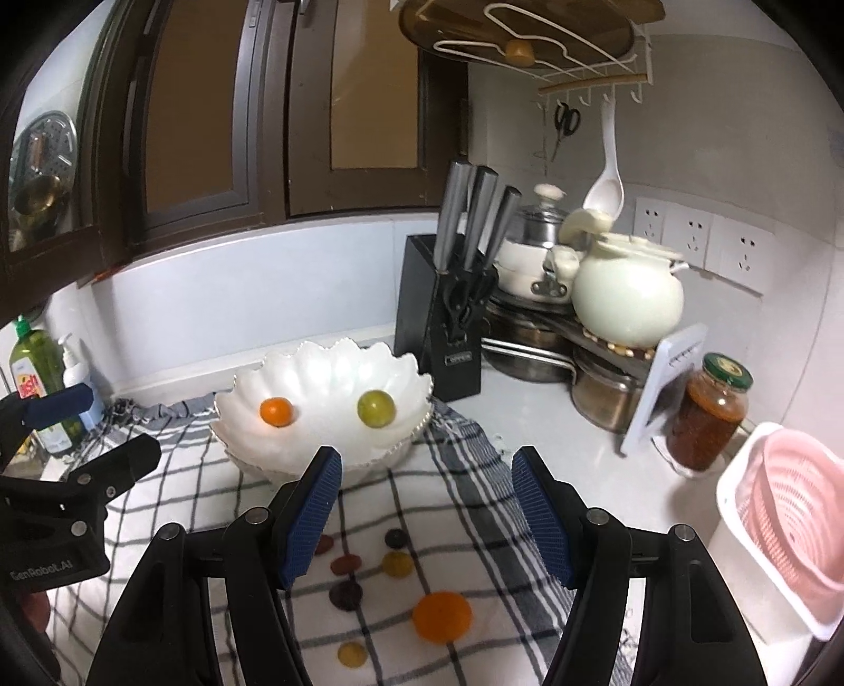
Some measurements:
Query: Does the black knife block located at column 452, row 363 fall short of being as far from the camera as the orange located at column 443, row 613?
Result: no
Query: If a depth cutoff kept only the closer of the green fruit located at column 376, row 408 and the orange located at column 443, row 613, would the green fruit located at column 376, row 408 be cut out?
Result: yes
